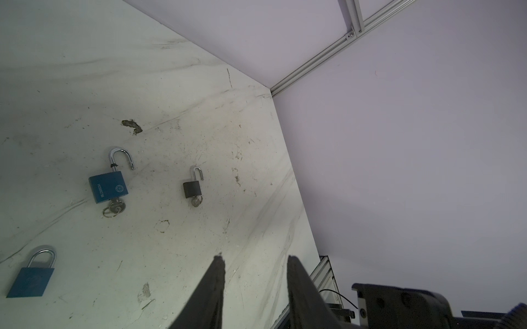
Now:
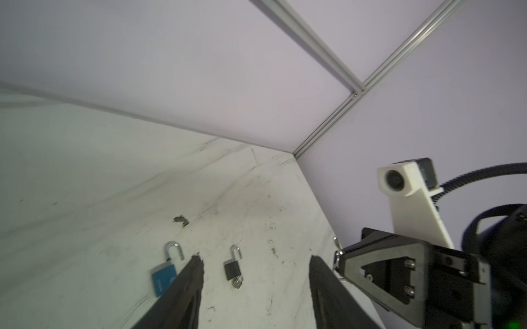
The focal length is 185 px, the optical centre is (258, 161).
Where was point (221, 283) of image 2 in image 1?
[178, 199]
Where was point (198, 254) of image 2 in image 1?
[152, 167]
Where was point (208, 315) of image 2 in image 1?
[161, 227]
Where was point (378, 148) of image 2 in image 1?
[355, 100]
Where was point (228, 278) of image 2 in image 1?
[186, 196]
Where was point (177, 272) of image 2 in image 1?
[125, 181]
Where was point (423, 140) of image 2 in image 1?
[398, 100]
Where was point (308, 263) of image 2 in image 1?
[267, 195]
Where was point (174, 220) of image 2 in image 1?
[122, 122]
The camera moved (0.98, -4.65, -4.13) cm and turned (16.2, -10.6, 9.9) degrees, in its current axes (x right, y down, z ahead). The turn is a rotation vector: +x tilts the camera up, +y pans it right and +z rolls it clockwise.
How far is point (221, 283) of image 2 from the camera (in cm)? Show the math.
Same point in image 1: (178, 199)
Lens distortion: small, but non-square pixels can throw off triangulation
Depth ~ 37.2 cm
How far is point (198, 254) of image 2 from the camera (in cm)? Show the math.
Same point in image 1: (152, 167)
Lens distortion: small, but non-square pixels can throw off triangulation
Depth ~ 37.8 cm
